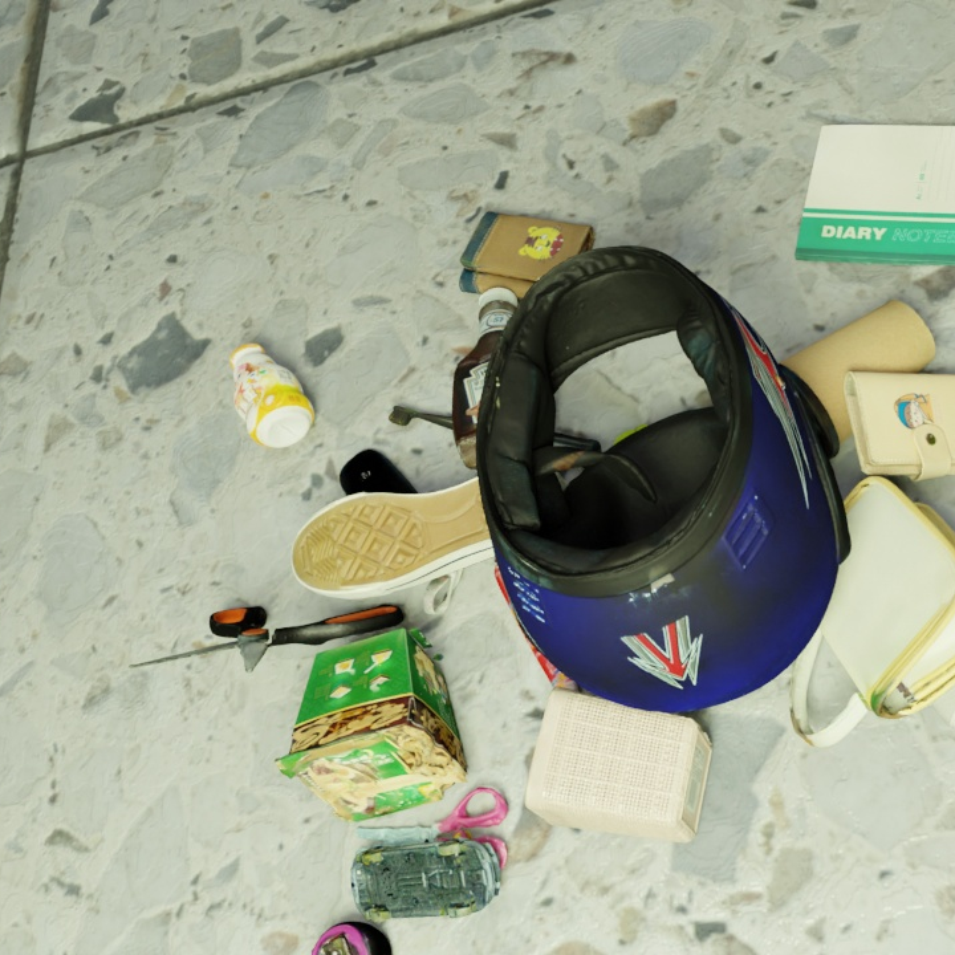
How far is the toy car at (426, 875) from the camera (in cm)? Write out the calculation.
Edges: (351, 884), (501, 873)
Real size: about 11.3 cm
Apparent size = sqrt((501 - 351)^2 + (884 - 873)^2) = 150 px
Focal length: about 1220 px
Distance = focal length * real size / apparent size = 1220 * 11.3 / 150 = 91.9 cm
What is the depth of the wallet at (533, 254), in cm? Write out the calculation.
Edges: (472, 233), (592, 247)
Real size: about 11.5 cm
Apparent size = sqrt((592 - 472)^2 + (247 - 233)^2) = 121 px
Distance = focal length * real size / apparent size = 1220 * 11.5 / 121 = 116.0 cm
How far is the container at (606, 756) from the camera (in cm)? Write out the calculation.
Edges: (533, 751), (706, 788)
Real size: about 12.9 cm
Apparent size = sqrt((706 - 533)^2 + (788 - 751)^2) = 177 px
Distance = focal length * real size / apparent size = 1220 * 12.9 / 177 = 88.9 cm
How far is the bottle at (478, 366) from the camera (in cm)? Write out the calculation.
Edges: (508, 288), (462, 462)
Real size: about 16.0 cm
Apparent size = sqrt((508 - 462)^2 + (462 - 288)^2) = 180 px
Distance = focal length * real size / apparent size = 1220 * 16.0 / 180 = 108.4 cm
